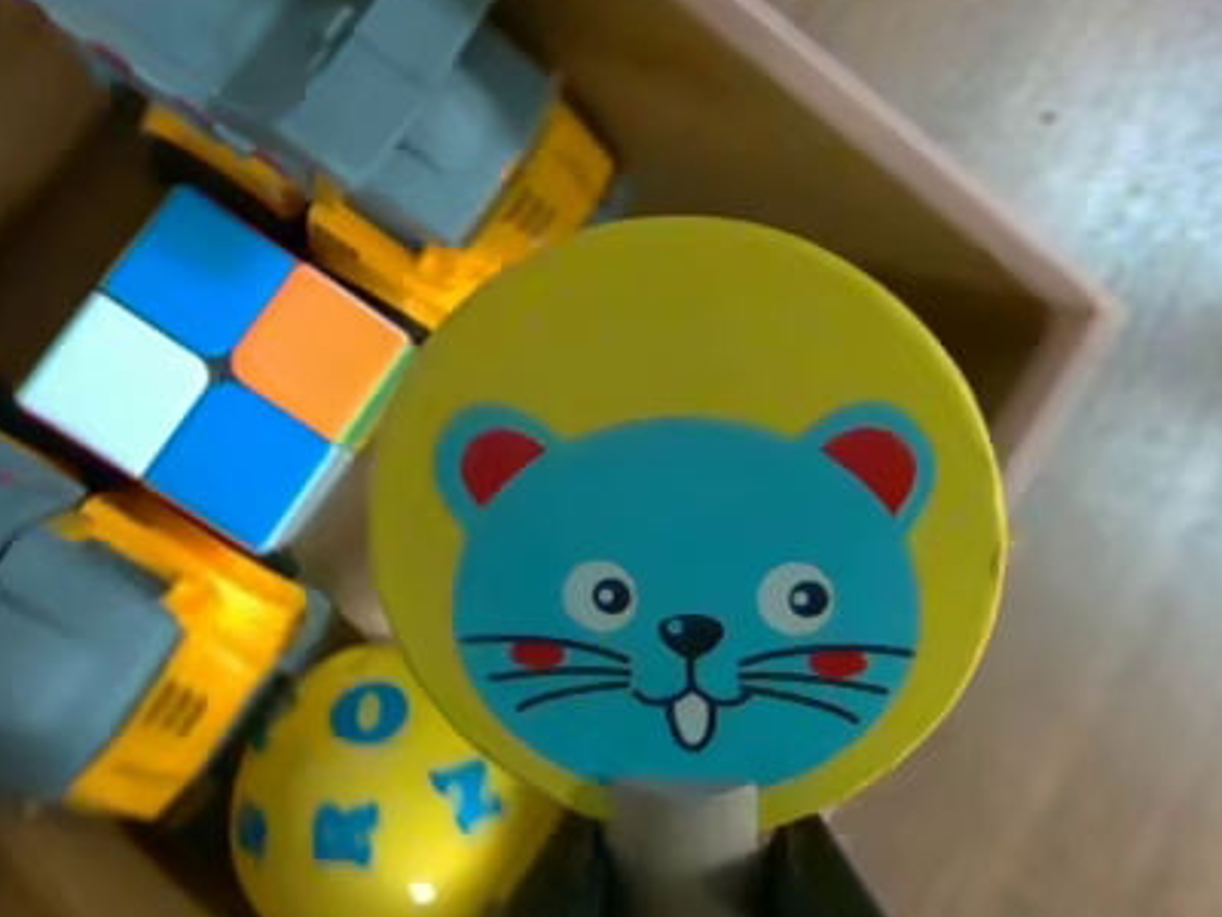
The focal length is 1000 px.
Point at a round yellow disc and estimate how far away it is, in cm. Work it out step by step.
Position in the image: (691, 539)
Edge pixels: (374, 502), (1002, 535)
Size in the image = √((1002 - 374)² + (535 - 502)²) = 629 px
Physical size ≈ 5.0 cm
Depth = focal length · physical size / size in the image = 1000 · 5.0 / 629 = 7.9 cm
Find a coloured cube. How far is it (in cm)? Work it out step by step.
Position in the image: (218, 371)
Edge pixels: (98, 292), (349, 455)
Size in the image = √((349 - 98)² + (455 - 292)²) = 299 px
Physical size ≈ 5.2 cm
Depth = focal length · physical size / size in the image = 1000 · 5.2 / 299 = 17.4 cm
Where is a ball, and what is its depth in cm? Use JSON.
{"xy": [386, 829], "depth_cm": 18.0}
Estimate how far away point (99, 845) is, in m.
0.189
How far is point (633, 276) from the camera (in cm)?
7.7
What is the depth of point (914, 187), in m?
0.168
